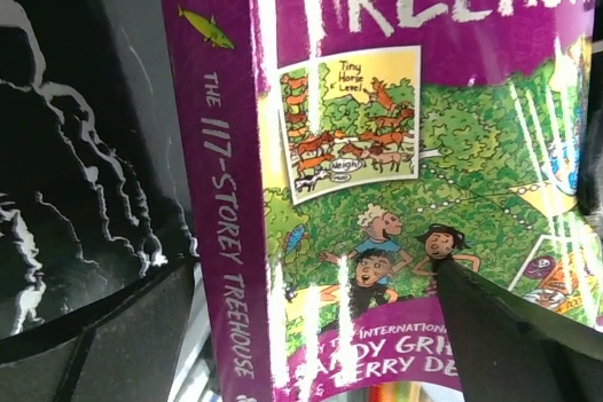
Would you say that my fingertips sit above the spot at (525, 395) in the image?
Yes.
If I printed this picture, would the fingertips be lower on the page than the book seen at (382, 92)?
Yes.
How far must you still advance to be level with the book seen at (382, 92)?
About 19 millimeters, forward only.
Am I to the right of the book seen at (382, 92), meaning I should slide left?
No
